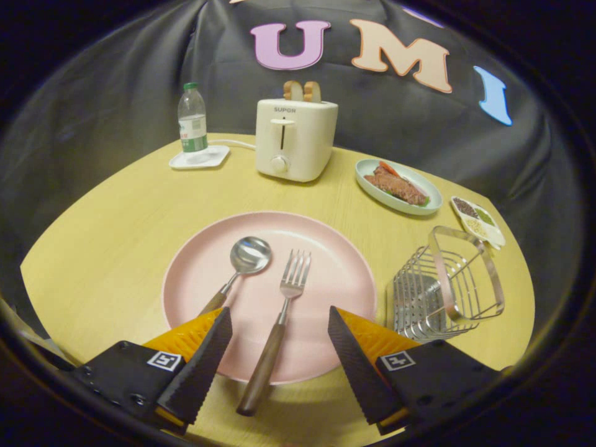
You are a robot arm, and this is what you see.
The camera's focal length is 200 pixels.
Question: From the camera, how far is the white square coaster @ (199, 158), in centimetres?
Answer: Looks like 41.9 centimetres.

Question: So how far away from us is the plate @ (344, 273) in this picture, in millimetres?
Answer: About 217 millimetres from the camera.

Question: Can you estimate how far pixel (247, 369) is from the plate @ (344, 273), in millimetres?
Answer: I get 153 millimetres.

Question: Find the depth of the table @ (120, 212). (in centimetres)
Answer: The camera is 27.0 centimetres from the table @ (120, 212).

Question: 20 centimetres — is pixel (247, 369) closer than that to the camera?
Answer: yes

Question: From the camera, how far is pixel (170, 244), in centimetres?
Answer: 23.4 centimetres or so.

